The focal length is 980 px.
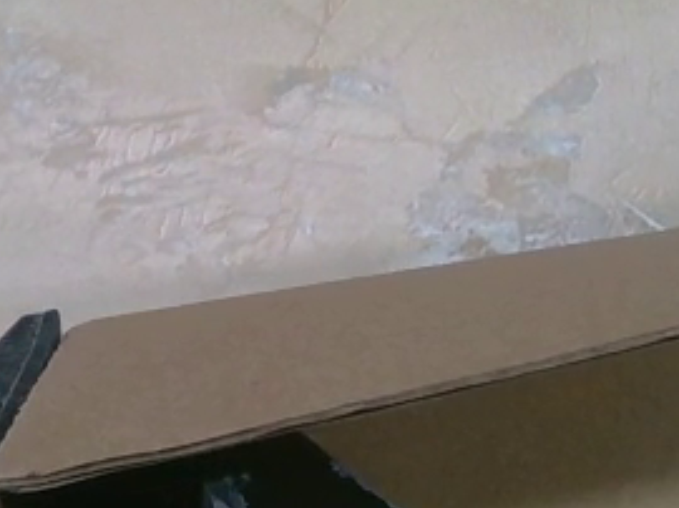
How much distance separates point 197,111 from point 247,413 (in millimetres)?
258

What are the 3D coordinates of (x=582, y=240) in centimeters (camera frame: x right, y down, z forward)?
(8.0, -0.5, 34.6)

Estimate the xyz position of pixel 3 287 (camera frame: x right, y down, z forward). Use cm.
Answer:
(-11.4, 1.2, 32.3)

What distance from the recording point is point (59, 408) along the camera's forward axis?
111 mm

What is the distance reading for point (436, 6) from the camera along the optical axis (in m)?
0.373

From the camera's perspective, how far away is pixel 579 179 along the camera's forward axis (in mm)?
353

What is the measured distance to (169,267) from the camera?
1.083 feet

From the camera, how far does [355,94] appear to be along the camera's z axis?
1.173 ft

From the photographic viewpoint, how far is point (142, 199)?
0.337 metres

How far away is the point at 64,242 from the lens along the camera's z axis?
1.083 feet

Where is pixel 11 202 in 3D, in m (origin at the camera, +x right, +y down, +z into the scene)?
(-0.116, -0.018, 0.333)

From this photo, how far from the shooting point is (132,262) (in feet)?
1.082

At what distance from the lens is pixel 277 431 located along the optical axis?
101 mm
